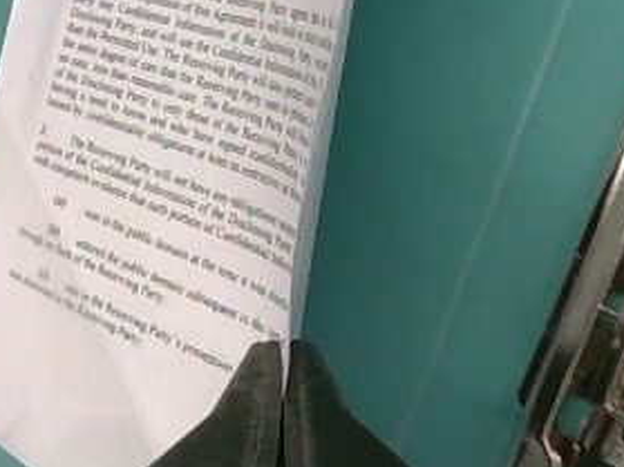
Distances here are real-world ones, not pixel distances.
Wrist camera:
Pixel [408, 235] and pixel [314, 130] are 3.1 cm apart.
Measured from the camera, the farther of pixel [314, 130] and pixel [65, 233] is pixel [65, 233].
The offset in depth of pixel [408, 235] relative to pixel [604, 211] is 2.7 cm.
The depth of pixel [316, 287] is 20.6 cm.
